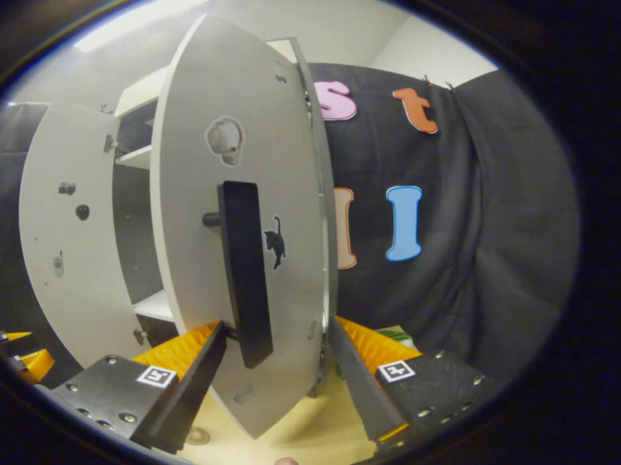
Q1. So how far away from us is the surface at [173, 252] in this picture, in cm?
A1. 10.8 centimetres

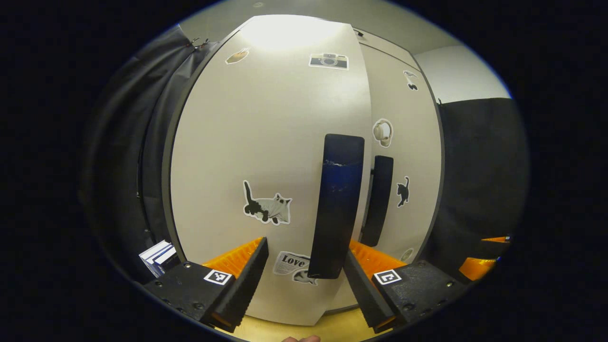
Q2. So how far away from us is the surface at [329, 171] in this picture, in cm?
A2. 11.0 centimetres

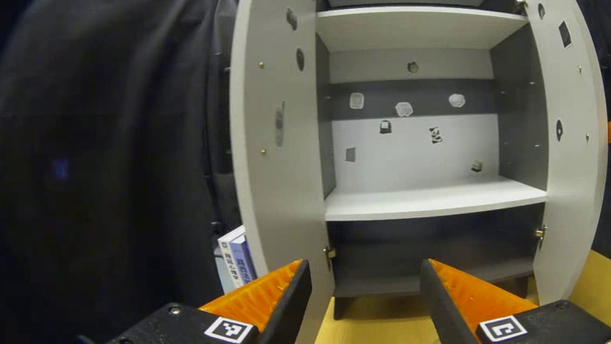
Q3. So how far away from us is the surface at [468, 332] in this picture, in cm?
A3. 6.1 centimetres

